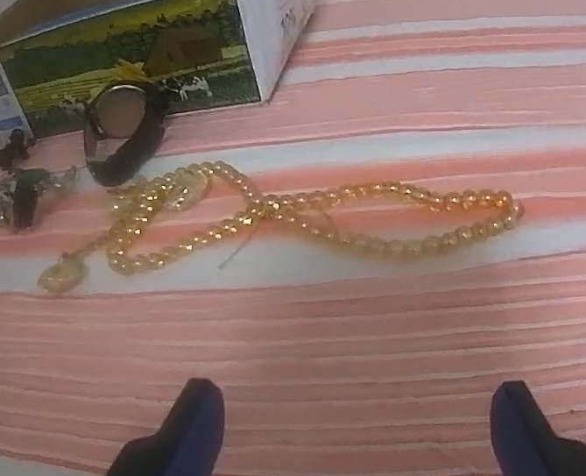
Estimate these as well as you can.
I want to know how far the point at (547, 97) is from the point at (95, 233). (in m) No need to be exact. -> 0.26 m
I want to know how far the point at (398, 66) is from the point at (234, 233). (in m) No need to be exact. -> 0.18 m
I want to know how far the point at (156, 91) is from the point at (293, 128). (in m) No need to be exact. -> 0.10 m
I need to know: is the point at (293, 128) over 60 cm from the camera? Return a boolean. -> false
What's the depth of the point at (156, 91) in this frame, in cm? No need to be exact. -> 32 cm
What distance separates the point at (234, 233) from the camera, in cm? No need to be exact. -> 23 cm
